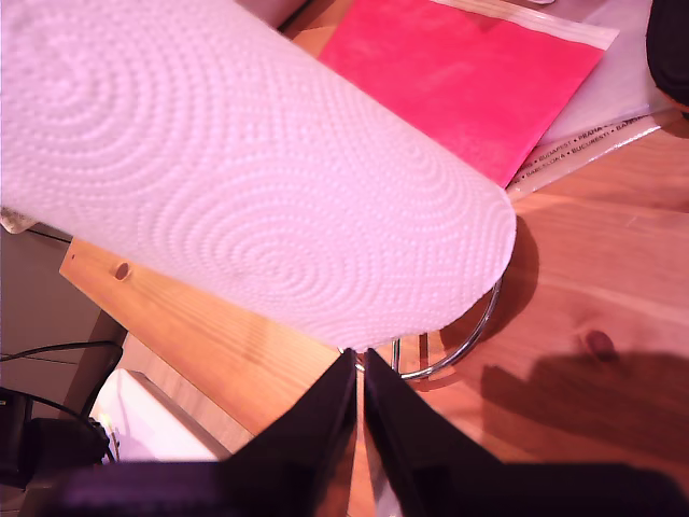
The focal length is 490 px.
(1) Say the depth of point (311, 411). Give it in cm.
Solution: 9.4 centimeters
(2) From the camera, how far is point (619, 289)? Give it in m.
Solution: 0.250 meters
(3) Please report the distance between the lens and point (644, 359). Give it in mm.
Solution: 234 millimeters
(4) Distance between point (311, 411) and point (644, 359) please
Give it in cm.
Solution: 20.4 centimeters
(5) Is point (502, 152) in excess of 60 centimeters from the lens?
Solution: no
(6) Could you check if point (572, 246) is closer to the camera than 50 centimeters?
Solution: yes
